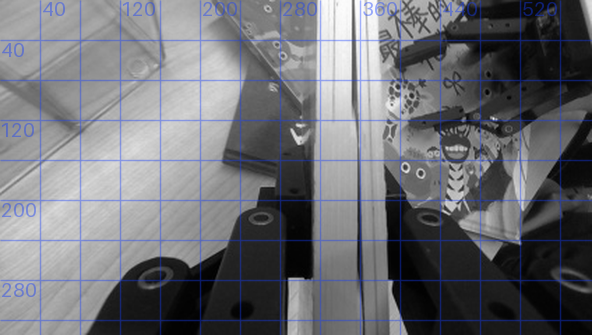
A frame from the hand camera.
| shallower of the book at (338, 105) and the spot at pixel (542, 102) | the book at (338, 105) |
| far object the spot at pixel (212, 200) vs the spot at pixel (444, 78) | the spot at pixel (444, 78) |
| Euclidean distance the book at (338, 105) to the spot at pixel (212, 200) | 17.7cm |
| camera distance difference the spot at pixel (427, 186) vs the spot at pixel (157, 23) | 7.1cm |
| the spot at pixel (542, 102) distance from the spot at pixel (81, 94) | 32.2cm |
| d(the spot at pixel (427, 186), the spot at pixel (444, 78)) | 10.2cm |
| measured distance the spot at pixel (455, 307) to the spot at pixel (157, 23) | 20.8cm |
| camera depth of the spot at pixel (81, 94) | 21.4cm |
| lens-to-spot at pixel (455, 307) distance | 5.0cm |
